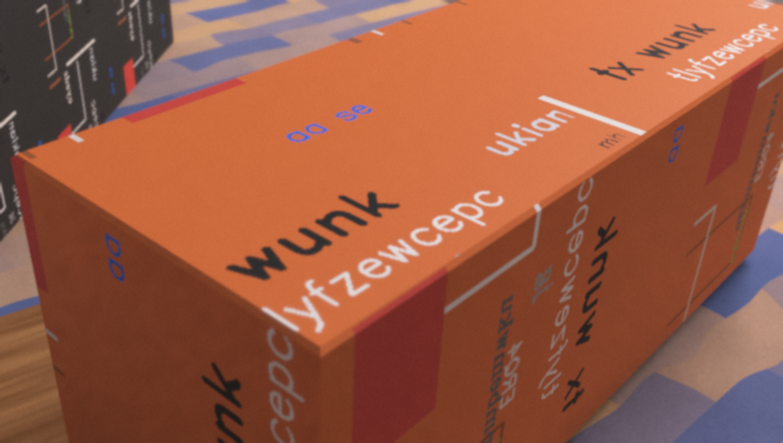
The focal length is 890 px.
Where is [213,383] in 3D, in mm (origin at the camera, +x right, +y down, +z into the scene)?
(-26, 24, 129)

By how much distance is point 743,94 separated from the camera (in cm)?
20.0

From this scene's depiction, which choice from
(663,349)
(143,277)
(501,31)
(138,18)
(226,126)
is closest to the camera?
(143,277)

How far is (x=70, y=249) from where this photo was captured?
145mm

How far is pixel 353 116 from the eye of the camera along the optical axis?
6.49 inches

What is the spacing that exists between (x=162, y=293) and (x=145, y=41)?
25.7 centimetres

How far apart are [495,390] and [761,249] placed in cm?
15.5

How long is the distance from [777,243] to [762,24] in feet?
0.278

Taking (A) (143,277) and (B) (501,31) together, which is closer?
(A) (143,277)

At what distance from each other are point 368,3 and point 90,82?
18.7 centimetres

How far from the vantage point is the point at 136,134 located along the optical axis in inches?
6.09

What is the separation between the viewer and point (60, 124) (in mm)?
290

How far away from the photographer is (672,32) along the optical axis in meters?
0.213

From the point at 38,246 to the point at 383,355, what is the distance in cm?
7.0

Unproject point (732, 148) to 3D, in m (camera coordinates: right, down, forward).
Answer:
(0.081, -0.017, 0.210)

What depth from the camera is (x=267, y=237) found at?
12.9 cm

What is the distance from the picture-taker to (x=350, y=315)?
11.4 cm

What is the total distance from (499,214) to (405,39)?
77 millimetres

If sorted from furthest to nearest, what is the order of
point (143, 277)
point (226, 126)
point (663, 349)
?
point (663, 349) > point (226, 126) > point (143, 277)

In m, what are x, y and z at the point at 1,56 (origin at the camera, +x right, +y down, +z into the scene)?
(-0.110, -0.046, 0.249)

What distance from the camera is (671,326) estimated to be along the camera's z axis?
0.751 ft

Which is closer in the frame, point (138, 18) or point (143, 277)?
point (143, 277)

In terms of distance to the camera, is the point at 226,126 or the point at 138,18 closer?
the point at 226,126
